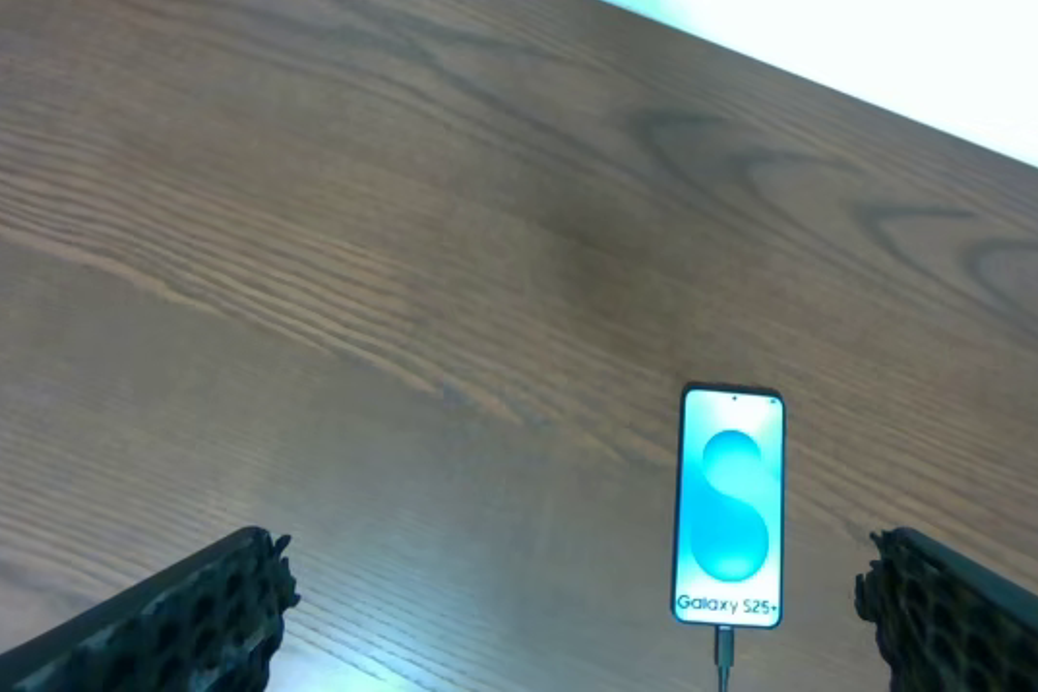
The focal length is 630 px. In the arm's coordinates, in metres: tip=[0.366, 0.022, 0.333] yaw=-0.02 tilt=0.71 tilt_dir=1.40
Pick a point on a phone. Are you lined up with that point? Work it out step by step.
Phone: at (732, 417)
Spot straight below the gripper: (502, 516)
Error right in the image ≈ 0.160 m
Error up in the image ≈ 0.069 m
Image right, in the arm's axes = (cos(yaw), sin(yaw)) = (cos(-0.02), sin(-0.02)) = (1.000, -0.020)
Image up, in the arm's axes = (-sin(yaw), cos(yaw)) = (0.020, 1.000)
Move = error right · image right + error up · image up = 0.160 · (1.000, -0.020) + 0.069 · (0.020, 1.000) = (0.161, 0.066) m
Goal = tip + move = (0.366, 0.022) + (0.161, 0.066) = (0.527, 0.088) m
Length of the move = √(0.161² + 0.066²) = 0.174 m
Lined up (within 0.02 m)? 0.174 ≥ 0.02, so no
